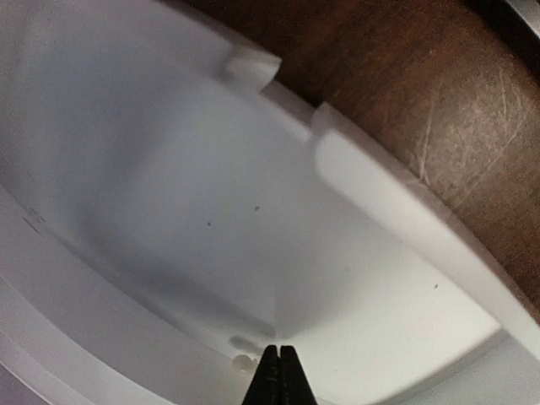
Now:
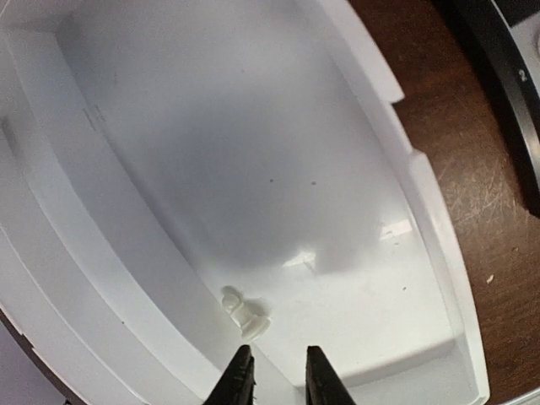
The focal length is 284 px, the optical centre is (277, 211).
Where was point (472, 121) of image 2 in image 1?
[441, 29]
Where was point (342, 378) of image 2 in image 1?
[403, 389]
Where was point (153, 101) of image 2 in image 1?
[68, 186]
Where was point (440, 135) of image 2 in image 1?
[401, 68]
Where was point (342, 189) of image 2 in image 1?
[296, 201]
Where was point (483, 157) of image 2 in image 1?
[478, 73]
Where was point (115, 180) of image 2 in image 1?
[74, 276]
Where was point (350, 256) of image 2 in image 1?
[348, 275]
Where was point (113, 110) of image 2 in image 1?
[45, 207]
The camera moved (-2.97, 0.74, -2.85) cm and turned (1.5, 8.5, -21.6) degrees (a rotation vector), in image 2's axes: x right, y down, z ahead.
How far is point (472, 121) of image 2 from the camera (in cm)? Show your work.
Match in image 1: (441, 29)
Lens distortion: too large to triangulate
Estimated depth ~ 8.8 cm
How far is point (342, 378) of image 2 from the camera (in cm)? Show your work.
Match in image 1: (403, 389)
Lens distortion: too large to triangulate
Estimated depth ~ 14.4 cm
